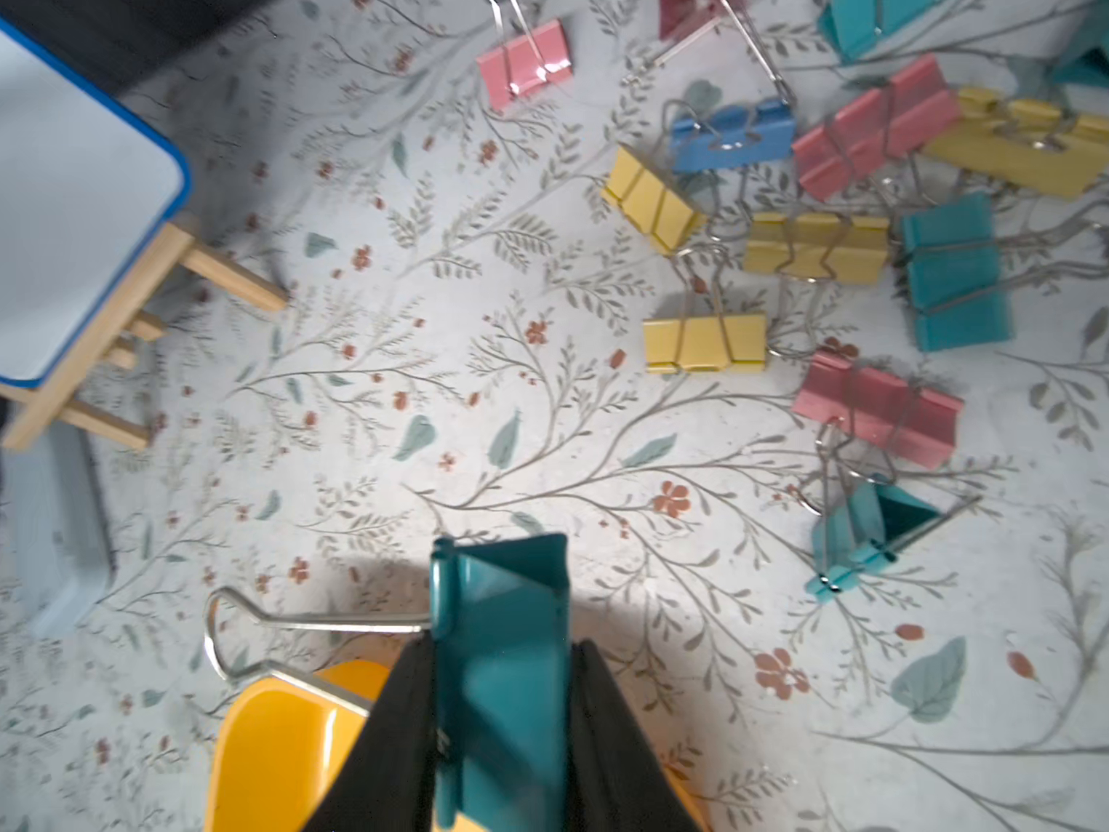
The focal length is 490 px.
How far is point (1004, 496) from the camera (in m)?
0.180
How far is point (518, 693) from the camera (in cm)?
7.9
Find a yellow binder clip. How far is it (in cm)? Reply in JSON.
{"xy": [719, 342], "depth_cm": 21.7}
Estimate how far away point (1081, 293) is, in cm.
17.8
